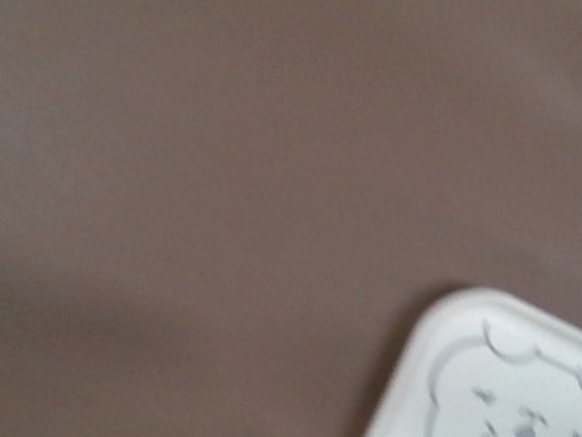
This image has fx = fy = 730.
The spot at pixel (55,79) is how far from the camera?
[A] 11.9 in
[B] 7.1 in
[A]
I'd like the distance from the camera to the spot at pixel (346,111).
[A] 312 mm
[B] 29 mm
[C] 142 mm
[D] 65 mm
[A]
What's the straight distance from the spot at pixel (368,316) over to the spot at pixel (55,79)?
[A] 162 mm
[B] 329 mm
[A]
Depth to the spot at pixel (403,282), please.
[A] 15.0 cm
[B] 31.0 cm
[B]
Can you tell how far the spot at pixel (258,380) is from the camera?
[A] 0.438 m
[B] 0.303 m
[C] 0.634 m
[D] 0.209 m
[B]
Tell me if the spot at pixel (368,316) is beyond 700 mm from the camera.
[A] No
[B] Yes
[A]
